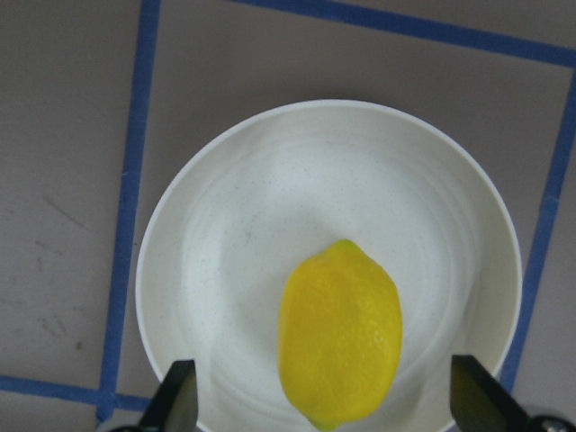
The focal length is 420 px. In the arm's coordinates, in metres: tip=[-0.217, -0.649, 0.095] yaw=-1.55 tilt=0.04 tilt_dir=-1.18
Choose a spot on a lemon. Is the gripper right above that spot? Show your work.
Lemon: pixel (339, 332)
Going straight down, the gripper lands at: (314, 340)
Gap right in the image ~ 0.011 m
Gap up in the image ~ 0.005 m
Image right, in the arm's axes = (cos(yaw), sin(yaw)) = (cos(-1.55), sin(-1.55)) = (0.021, -1.000)
Image up, in the arm's axes = (-sin(yaw), cos(yaw)) = (1.000, 0.021)
Move = gap right * image right + gap up * image up = 0.011 * (0.021, -1.000) + 0.005 * (1.000, 0.021) = (0.005, -0.011) m
Goal = tip + move = (-0.217, -0.649) + (0.005, -0.011) = (-0.212, -0.660) m
Distance to move = sqrt(0.005**2 + (-0.011)**2) = 0.012 m
Lined up (within 0.02 m)? 0.012 < 0.02, so yes
